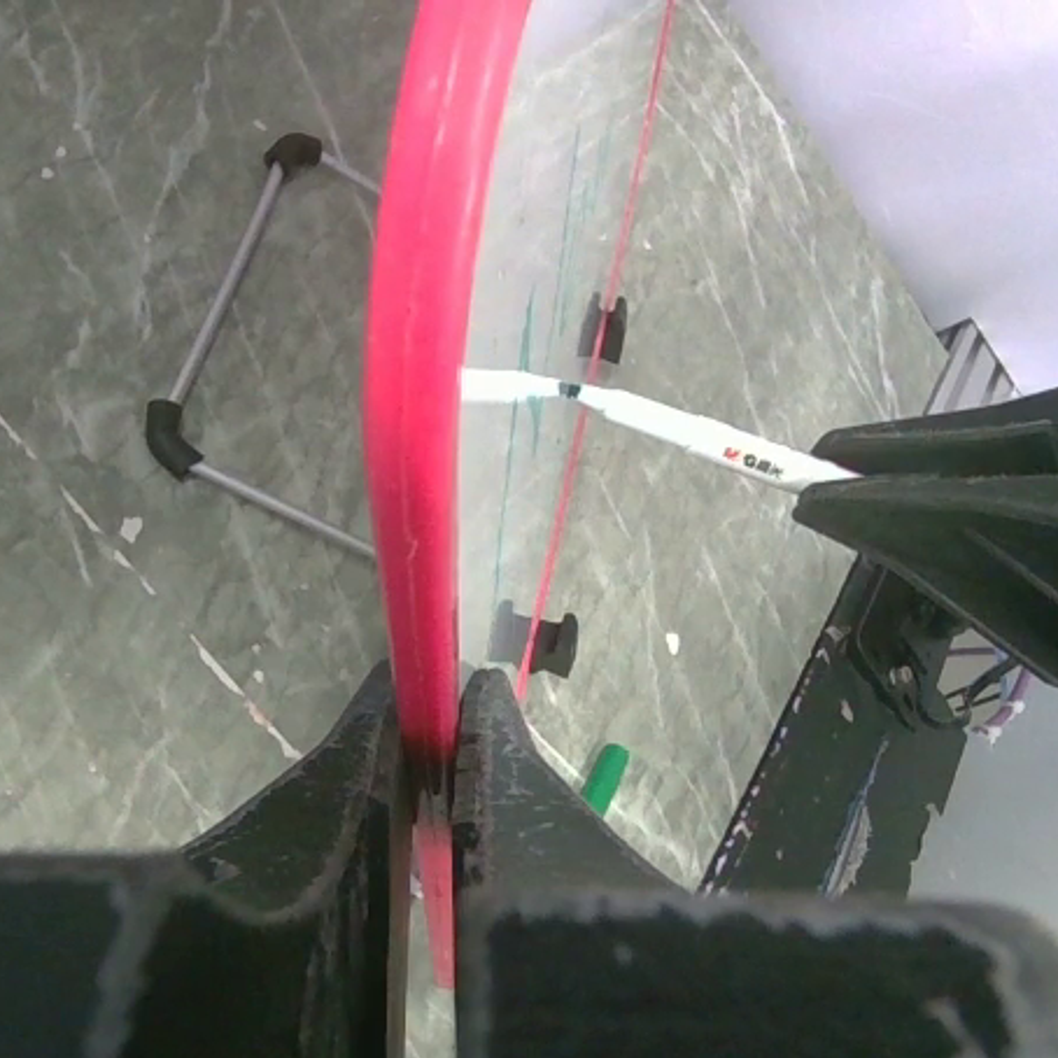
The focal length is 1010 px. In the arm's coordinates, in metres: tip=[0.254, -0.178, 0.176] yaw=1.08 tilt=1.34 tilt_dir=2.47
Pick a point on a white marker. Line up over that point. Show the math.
White marker: pixel (704, 436)
Going straight down, the gripper lands at: (80, 814)
Error right in the picture ≈ 0.088 m
Error up in the picture ≈ 0.081 m
Picture right, in the arm's axes = (cos(yaw), sin(yaw)) = (cos(1.08), sin(1.08)) = (0.471, 0.882)
Picture up, in the arm's axes = (-sin(yaw), cos(yaw)) = (-0.882, 0.471)
Move = error right · picture right + error up · picture up = 0.088 · (0.471, 0.882) + 0.081 · (-0.882, 0.471) = (-0.030, 0.116) m
Target = tip + move = (0.254, -0.178) + (-0.030, 0.116) = (0.224, -0.062) m
Distance to move = √((-0.030)² + 0.116²) = 0.120 m
Lined up before the move (within 0.02 m)? 0.120 ≥ 0.02, so no
